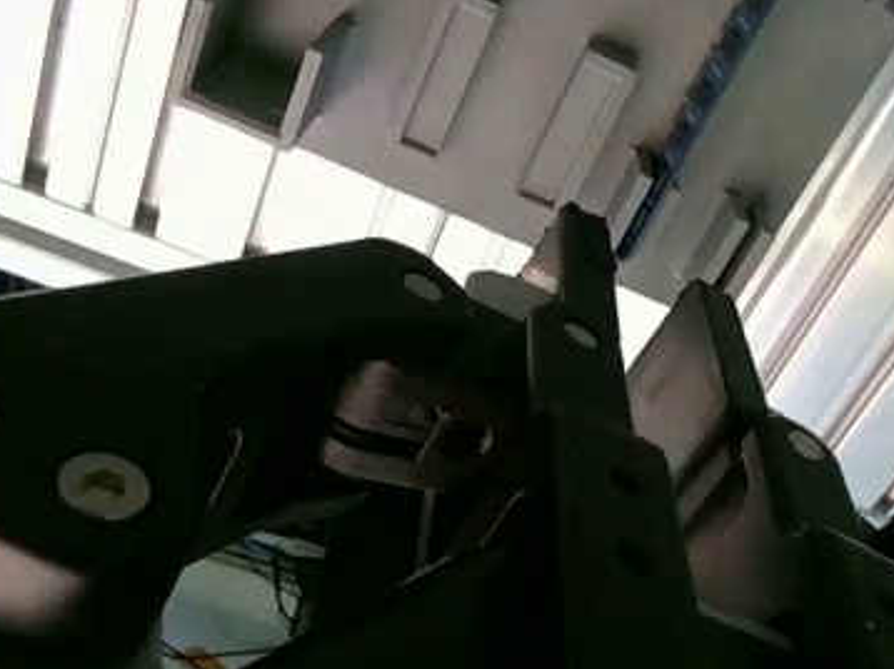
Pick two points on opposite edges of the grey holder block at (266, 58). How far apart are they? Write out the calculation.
Physical size ≈ 4.1 cm
Endpoints: (187, 22), (323, 85)
Size in the image = sqrt((323 - 187)^2 + (85 - 22)^2) = 150 px
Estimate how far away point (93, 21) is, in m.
0.323
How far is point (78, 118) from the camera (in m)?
0.340
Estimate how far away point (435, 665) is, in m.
0.076
